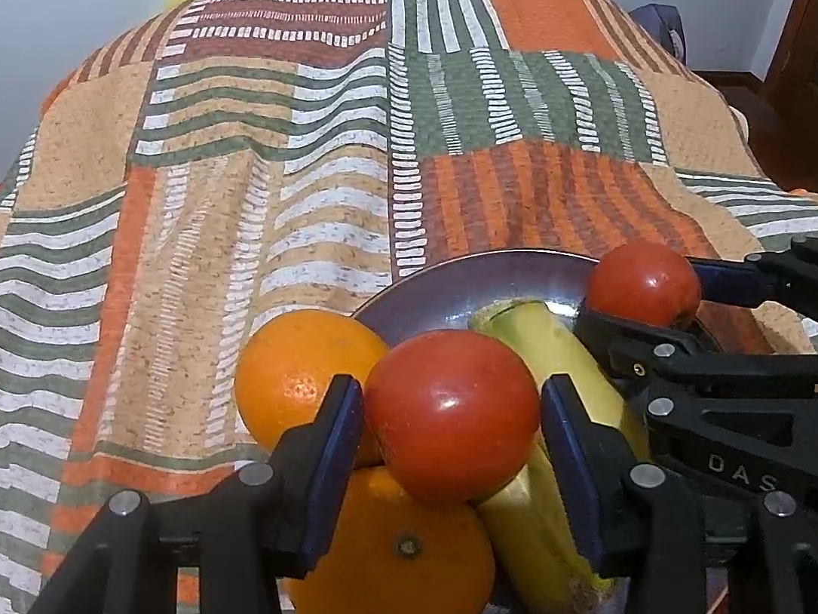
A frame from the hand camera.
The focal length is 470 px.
Which horizontal direction should the smaller tomato at x=643, y=280 be moved so that it is in the centre of the image, not off to one side?
Left

Is the big tomato at x=451, y=400 narrow enough to fit between fingers with a 6 cm opening?
Yes

i want the smaller tomato at x=643, y=280 where the big tomato at x=451, y=400 is. how far left/right, up/down and forward/back in camera terms? Round it.
Left by 7 cm / down by 3 cm / back by 6 cm

